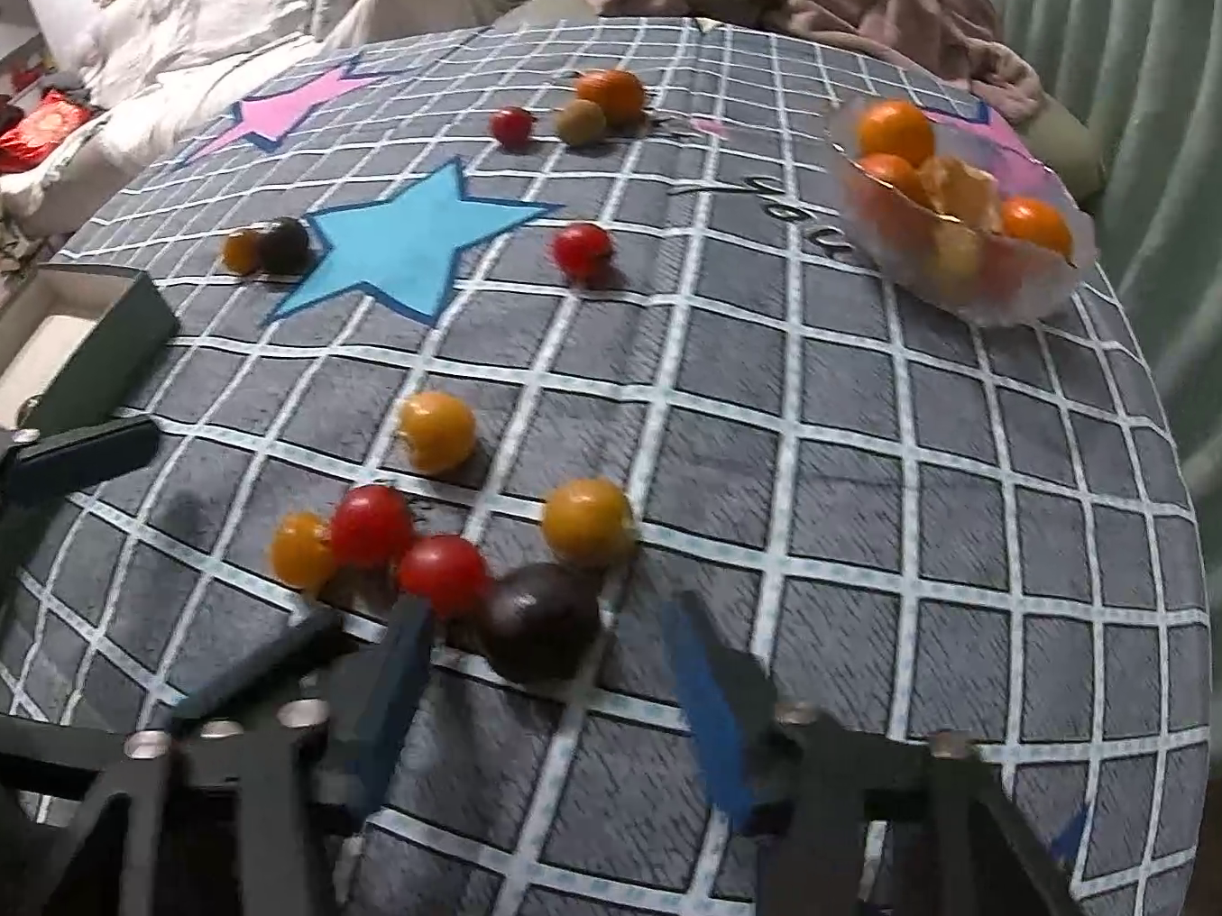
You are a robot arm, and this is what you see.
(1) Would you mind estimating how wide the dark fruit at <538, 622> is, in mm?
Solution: about 24 millimeters
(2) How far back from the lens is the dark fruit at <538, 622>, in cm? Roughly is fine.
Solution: about 11 centimeters
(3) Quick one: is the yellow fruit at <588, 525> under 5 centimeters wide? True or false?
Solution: true
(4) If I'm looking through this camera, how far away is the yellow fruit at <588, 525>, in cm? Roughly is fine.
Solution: about 12 centimeters
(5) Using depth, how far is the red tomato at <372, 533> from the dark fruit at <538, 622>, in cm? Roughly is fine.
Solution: about 5 centimeters
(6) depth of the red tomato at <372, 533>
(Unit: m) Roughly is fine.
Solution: about 0.13 meters
